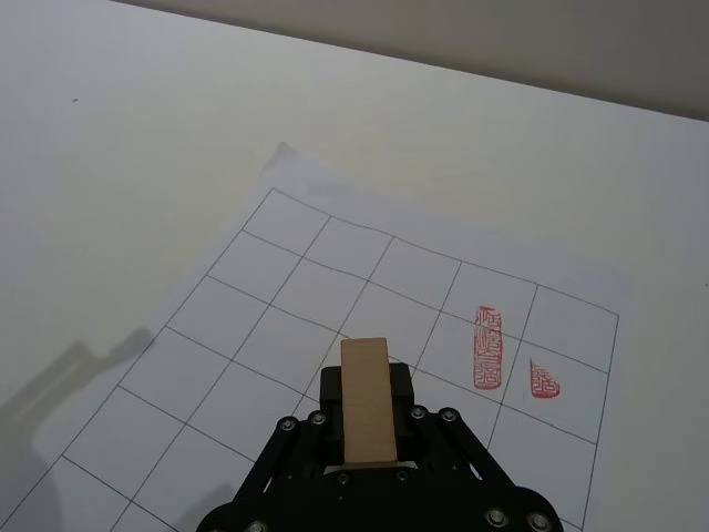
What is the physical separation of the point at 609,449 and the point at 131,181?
29.4 centimetres

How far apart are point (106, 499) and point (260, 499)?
3.98 inches

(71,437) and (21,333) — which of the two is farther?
(21,333)

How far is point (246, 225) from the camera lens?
0.250 metres

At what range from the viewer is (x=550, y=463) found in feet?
0.586

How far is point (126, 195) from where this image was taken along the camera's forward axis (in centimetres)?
26.6

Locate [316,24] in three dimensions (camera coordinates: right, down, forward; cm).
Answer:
(-3.0, -19.9, 35.8)

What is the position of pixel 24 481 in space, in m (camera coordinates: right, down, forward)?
(-0.133, 0.087, 0.176)

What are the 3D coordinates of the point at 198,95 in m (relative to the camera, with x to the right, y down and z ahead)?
(-0.112, -0.125, 0.319)

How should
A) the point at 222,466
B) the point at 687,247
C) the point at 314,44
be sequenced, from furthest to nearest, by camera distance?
the point at 314,44 > the point at 687,247 > the point at 222,466

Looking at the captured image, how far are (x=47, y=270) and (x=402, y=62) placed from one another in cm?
27.9

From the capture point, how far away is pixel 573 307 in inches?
8.62

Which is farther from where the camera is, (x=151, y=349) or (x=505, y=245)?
(x=505, y=245)

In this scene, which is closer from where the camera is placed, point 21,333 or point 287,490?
point 287,490

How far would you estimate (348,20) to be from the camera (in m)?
0.344

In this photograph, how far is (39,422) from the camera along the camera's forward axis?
0.617 ft

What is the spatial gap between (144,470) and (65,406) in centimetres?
5.0

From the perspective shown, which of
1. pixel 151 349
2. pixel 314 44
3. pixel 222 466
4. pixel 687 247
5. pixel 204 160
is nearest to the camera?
pixel 222 466

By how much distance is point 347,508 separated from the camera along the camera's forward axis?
0.108m

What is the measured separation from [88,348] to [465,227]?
0.674ft

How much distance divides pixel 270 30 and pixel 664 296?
1.165 feet

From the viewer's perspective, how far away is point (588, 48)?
0.961 feet

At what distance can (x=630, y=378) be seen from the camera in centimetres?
19.9
